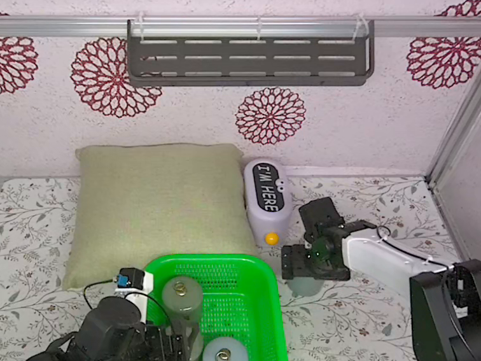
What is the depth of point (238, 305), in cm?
100.6
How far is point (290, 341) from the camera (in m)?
0.954
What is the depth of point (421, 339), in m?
0.568
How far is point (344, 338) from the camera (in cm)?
95.7
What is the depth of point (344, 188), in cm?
122.7
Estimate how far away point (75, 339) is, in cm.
58.5
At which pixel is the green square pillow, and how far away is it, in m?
(181, 200), 1.019 m
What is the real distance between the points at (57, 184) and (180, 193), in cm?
38.5
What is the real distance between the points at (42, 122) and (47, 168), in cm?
14.7
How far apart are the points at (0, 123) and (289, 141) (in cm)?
71.6
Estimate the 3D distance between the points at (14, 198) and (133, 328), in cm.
75.1
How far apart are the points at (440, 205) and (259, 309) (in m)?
0.633
